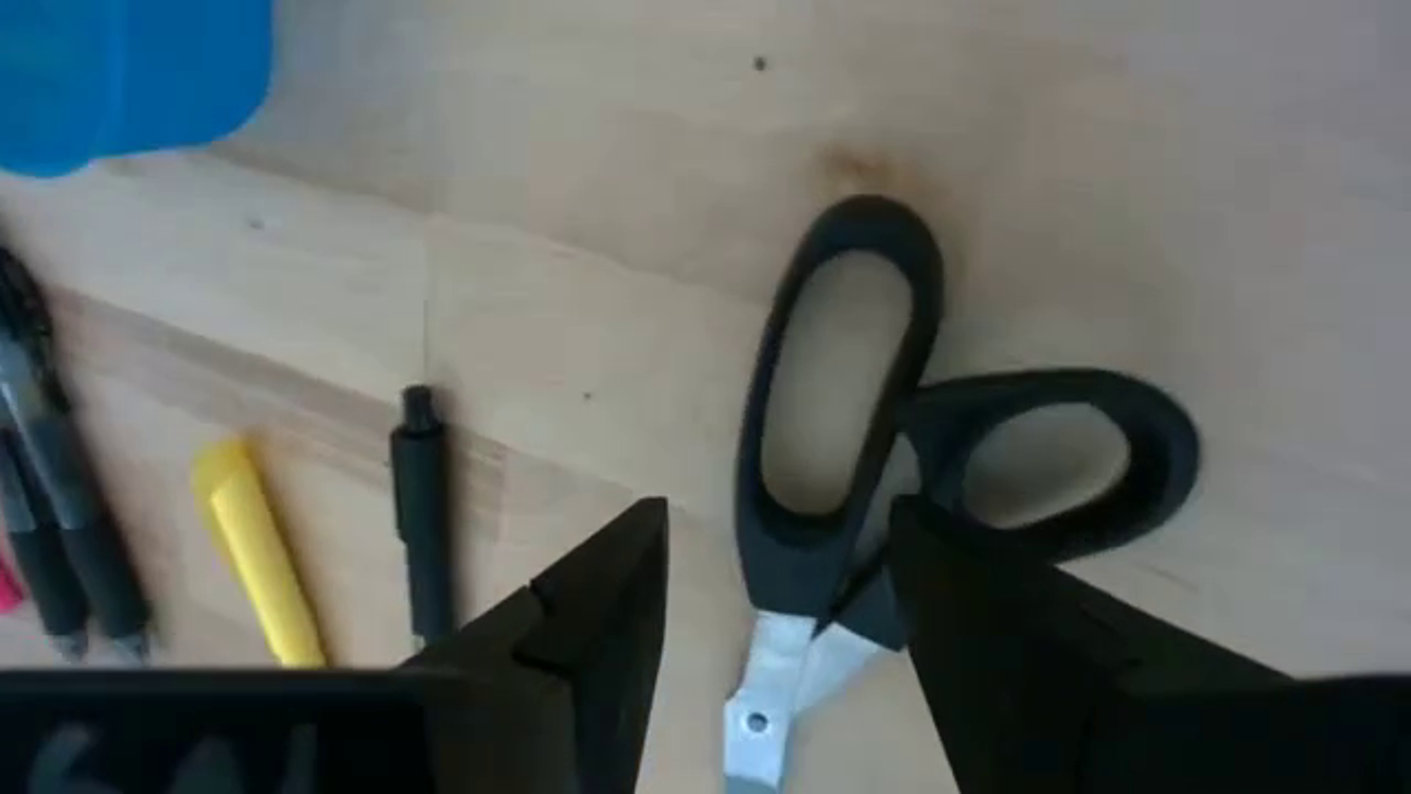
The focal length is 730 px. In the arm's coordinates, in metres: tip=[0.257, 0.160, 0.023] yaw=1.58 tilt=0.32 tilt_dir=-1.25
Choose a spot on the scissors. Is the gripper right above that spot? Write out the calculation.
Scissors: pixel (944, 437)
Spot straight below the gripper: (812, 435)
Gap right in the image ≈ 0.022 m
Gap up in the image ≈ 0.008 m
Image right, in the arm's axes = (cos(yaw), sin(yaw)) = (cos(1.58), sin(1.58)) = (-0.009, 1.000)
Image up, in the arm's axes = (-sin(yaw), cos(yaw)) = (-1.000, -0.009)
Move = gap right × image right + gap up × image up = 0.022 × (-0.009, 1.000) + 0.008 × (-1.000, -0.009) = (-0.008, 0.022) m
New position = tip + move = (0.257, 0.160) + (-0.008, 0.022) = (0.249, 0.182) m
Distance to move = √((-0.008)² + 0.022²) = 0.023 m
Lined up (within 0.02 m)? 0.023 ≥ 0.02, so no
